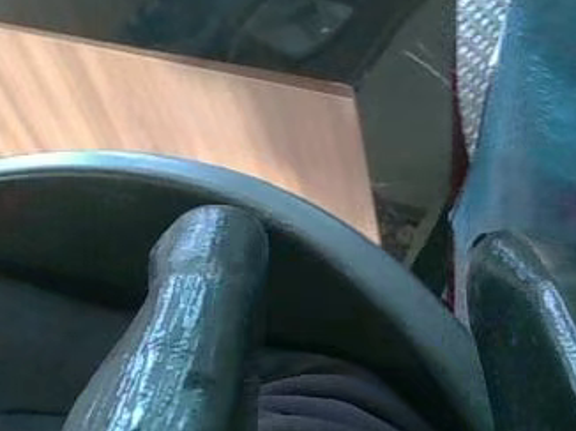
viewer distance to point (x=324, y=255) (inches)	5.2
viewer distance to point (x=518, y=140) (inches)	12.0
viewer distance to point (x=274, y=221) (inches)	5.5
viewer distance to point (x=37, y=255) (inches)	8.1
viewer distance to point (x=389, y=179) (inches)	20.5
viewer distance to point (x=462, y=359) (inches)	4.3
